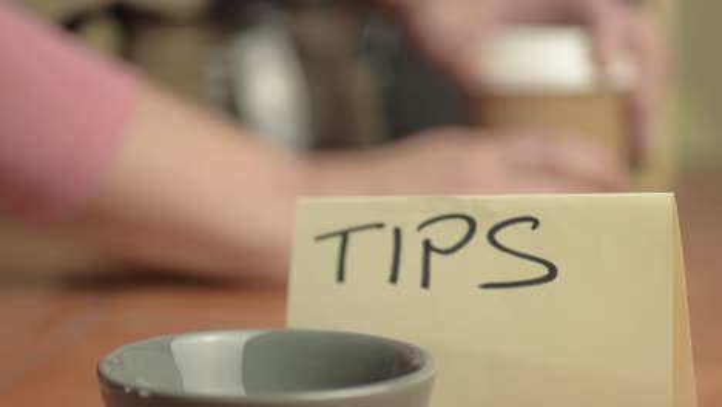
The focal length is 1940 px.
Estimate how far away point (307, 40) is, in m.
1.362
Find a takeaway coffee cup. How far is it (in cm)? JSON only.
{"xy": [554, 87], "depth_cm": 113.2}
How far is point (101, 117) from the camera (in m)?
0.972
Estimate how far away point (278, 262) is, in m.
1.009
